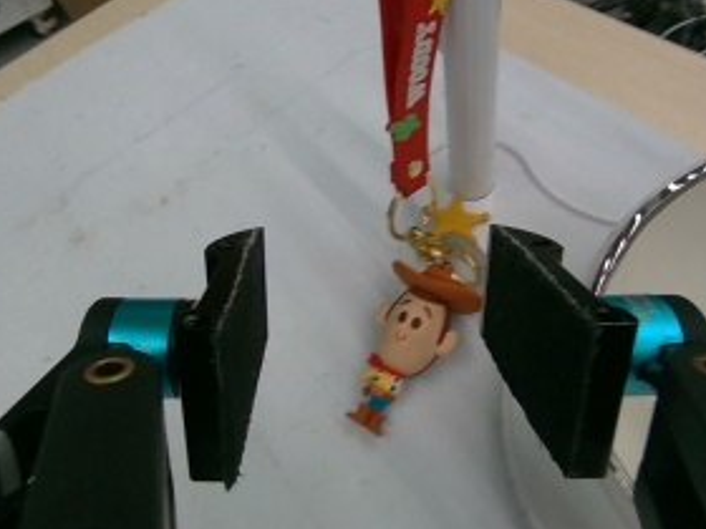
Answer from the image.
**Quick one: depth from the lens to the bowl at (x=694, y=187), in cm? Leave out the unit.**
15.8

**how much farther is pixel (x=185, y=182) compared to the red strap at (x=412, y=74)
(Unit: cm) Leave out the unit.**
13.2

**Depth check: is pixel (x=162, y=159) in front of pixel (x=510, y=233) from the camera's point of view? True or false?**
false

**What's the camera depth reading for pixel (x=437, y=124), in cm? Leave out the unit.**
29.9

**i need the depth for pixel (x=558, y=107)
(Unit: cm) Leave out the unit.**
29.1

